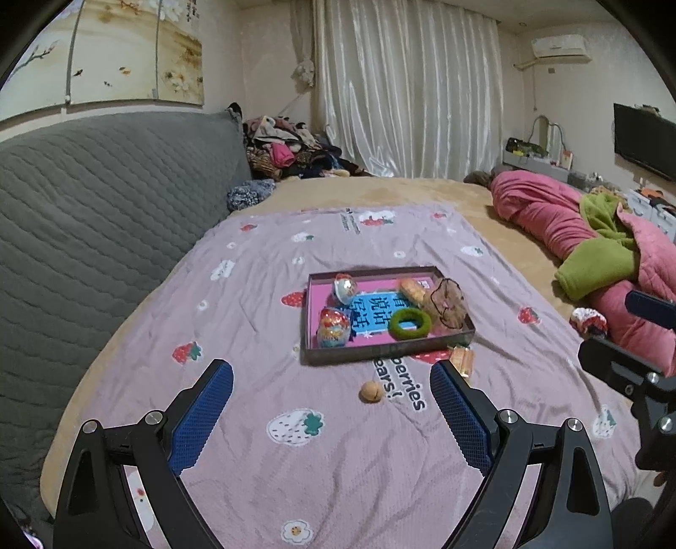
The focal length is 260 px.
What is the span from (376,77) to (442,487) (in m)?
2.935

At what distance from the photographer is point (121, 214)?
21.23 inches

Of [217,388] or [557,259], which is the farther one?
[557,259]

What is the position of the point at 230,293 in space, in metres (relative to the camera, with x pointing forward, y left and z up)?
(0.589, 0.246, -0.011)

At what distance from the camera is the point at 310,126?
2338 millimetres

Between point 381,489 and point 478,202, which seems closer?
point 381,489

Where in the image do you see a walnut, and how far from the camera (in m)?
(372, 392), 0.352 m

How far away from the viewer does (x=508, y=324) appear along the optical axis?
1.477ft

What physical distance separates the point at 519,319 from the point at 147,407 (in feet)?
2.404

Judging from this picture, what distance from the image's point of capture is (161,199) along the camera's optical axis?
72.7 cm

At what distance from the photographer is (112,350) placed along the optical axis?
1.381ft

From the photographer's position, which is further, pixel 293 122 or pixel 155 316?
pixel 293 122

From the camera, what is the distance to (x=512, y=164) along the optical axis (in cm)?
227.5

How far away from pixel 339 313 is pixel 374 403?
15.8cm

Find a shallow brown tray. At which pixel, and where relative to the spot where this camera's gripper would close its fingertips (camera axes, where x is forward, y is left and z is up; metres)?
(382, 355), offset (0.299, -0.084, -0.078)

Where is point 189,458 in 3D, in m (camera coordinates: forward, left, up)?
(0.065, 0.049, -0.058)

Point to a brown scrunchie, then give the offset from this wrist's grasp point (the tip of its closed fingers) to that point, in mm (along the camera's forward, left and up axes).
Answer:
(448, 304), offset (336, -220, 5)

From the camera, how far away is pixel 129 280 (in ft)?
1.846

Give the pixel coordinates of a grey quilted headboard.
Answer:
[93, 203]

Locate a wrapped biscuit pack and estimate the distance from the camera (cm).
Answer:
(462, 359), 37.1 cm

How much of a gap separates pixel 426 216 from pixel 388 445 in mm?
864

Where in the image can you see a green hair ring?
[410, 323]

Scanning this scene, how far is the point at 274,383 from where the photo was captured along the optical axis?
0.388 metres
